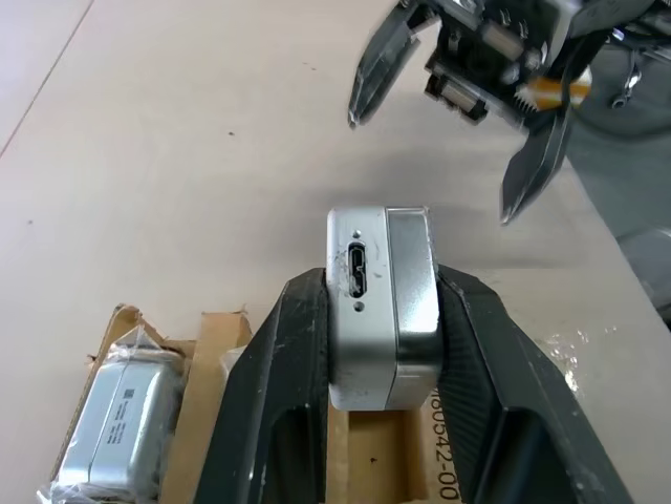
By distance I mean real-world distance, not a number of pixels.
Point <223, 233> and point <564, 144>: distance?
Answer: Approximately 7.0 inches
Could you estimate how far point <564, 144> is from the camera?
Answer: Approximately 7.2 inches
Is the gap between the camera and point <506, 37> smaller than 4 inches? True or false?
Answer: False
Work out which of point <379, 192> and point <577, 88> is closer to the camera.
Answer: Point <577, 88>
